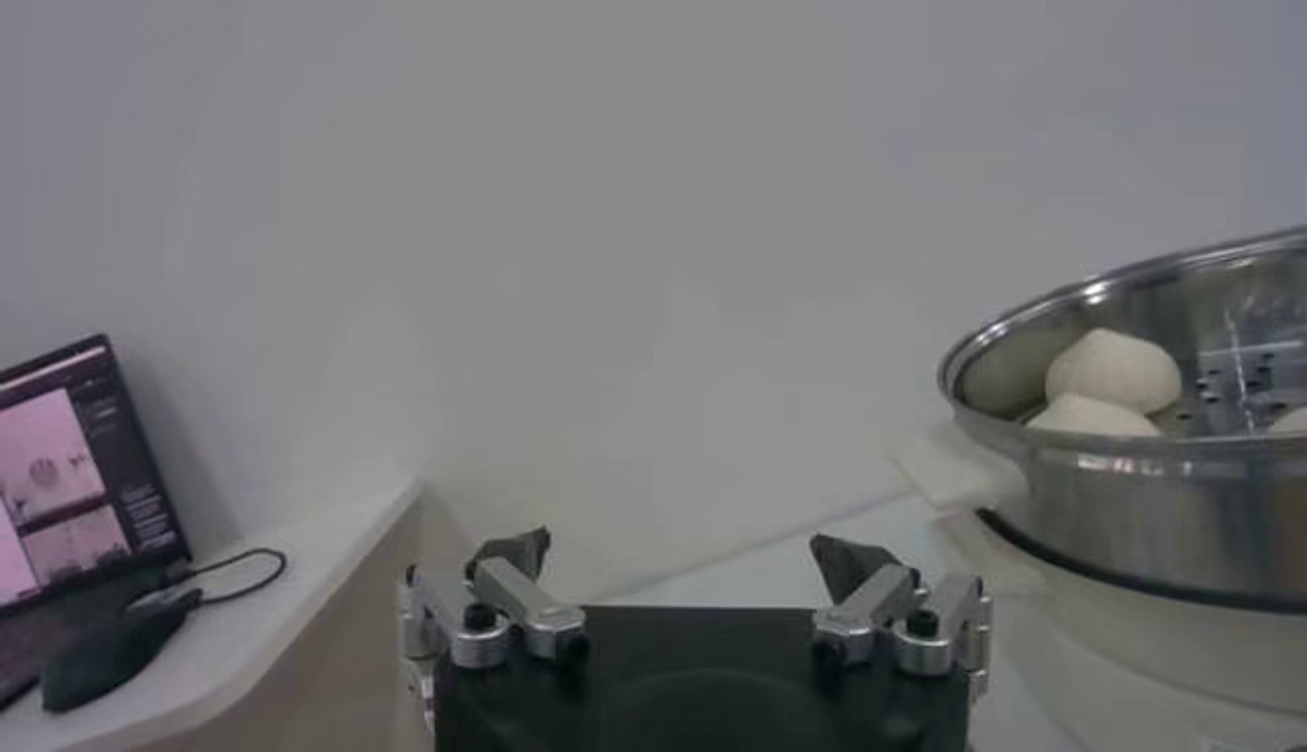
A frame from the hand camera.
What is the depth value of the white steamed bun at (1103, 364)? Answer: 16.9 inches
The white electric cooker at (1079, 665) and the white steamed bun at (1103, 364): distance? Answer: 7.4 inches
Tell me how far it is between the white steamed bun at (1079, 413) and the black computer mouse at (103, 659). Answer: 25.6 inches
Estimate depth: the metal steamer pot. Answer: 10.0 inches
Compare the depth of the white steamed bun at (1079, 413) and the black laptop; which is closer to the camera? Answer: the white steamed bun
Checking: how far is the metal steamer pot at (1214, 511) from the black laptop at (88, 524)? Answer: 36.3 inches
